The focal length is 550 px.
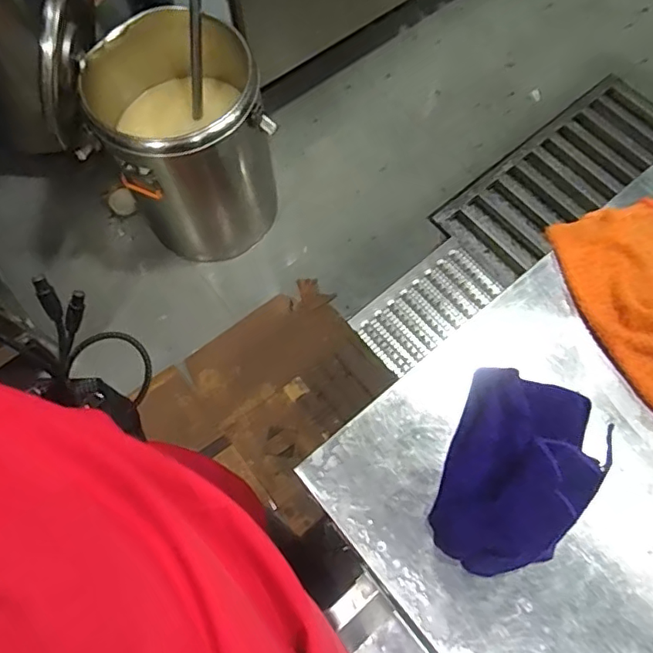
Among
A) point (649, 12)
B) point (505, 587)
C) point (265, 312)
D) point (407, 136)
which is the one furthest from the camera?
point (649, 12)

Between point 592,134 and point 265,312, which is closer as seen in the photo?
point 265,312

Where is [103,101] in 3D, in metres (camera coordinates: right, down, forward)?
(-0.499, -0.504, 1.243)

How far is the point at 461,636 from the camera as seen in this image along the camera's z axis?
19.43 inches

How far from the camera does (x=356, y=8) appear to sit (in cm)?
154.8

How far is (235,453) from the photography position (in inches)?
52.08

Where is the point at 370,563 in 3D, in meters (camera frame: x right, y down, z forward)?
(0.041, 0.221, 0.518)

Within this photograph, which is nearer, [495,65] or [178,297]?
[178,297]

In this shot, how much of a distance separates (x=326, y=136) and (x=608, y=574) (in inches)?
54.48

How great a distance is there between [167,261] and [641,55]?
63.20 inches

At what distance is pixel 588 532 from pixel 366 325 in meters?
0.937

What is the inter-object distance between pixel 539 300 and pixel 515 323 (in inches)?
1.57

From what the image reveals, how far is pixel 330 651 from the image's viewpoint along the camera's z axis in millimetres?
238

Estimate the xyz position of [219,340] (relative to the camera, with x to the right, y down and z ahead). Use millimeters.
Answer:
(-272, 36, 1411)

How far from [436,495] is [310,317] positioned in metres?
0.937

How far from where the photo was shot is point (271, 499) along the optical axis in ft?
4.185

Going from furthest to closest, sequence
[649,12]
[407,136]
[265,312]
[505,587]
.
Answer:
[649,12] > [407,136] > [265,312] > [505,587]

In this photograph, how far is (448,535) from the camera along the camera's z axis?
0.507 m

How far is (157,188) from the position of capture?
3.923 feet

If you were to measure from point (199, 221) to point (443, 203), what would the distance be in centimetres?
67.5

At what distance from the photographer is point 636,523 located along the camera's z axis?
1.713 feet

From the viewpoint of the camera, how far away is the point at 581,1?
5.839 ft

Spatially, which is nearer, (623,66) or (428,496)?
(428,496)
